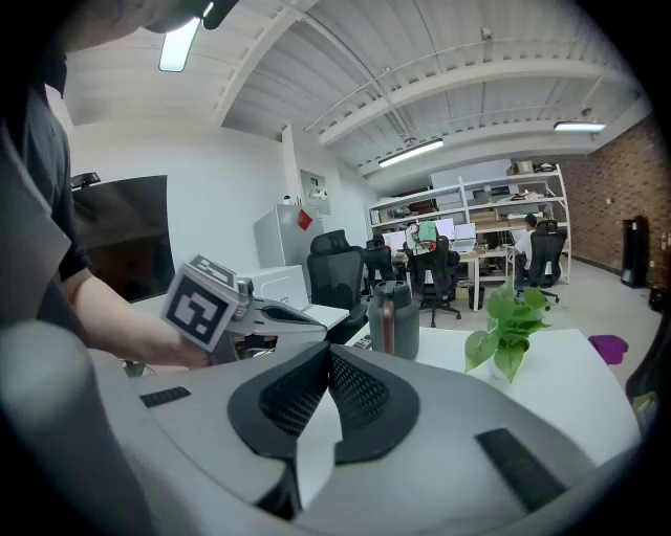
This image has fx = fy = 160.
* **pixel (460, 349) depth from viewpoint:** 0.350 meters.
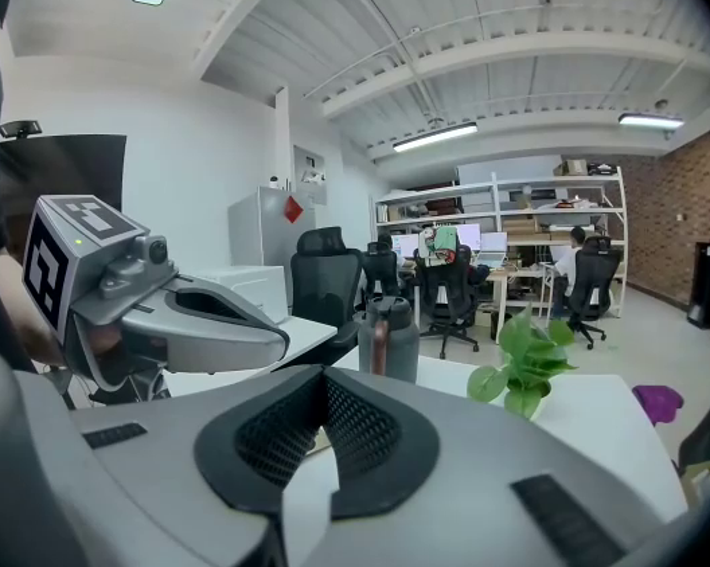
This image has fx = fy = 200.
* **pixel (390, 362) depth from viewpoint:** 0.399 meters.
